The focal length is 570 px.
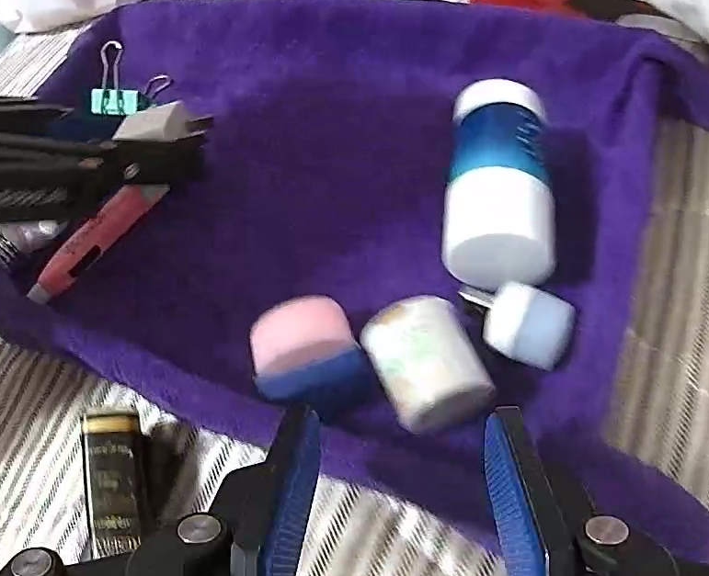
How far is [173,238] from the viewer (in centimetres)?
24.2

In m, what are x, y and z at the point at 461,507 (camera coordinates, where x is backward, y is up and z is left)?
(-0.132, -0.055, -0.026)

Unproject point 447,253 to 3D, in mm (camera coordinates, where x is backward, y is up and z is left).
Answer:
(-180, 11, -30)

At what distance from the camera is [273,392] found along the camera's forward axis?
17.4 cm

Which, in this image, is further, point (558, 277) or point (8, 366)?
point (8, 366)

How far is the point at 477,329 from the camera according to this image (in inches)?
7.33

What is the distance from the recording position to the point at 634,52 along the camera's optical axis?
0.646 feet

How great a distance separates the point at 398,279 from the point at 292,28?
16.3cm

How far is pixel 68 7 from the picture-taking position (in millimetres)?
379

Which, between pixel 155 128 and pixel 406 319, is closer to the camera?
pixel 406 319

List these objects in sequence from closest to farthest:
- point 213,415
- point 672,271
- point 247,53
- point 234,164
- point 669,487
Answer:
point 669,487
point 213,415
point 672,271
point 234,164
point 247,53

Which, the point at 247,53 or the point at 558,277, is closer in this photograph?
the point at 558,277

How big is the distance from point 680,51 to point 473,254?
0.425 ft

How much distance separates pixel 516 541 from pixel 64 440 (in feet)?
0.621

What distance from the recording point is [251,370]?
7.81 inches

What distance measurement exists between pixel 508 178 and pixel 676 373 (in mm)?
89

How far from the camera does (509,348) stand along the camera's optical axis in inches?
6.54

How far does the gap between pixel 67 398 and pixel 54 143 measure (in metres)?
0.106

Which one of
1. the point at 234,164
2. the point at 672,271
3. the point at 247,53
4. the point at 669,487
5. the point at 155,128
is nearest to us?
the point at 669,487

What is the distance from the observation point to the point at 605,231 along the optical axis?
0.169 metres

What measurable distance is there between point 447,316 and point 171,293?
11.8 cm

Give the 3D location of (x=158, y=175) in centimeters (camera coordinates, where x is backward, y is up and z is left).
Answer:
(-21.7, 4.5, 8.0)

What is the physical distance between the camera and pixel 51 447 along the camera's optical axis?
0.204 metres
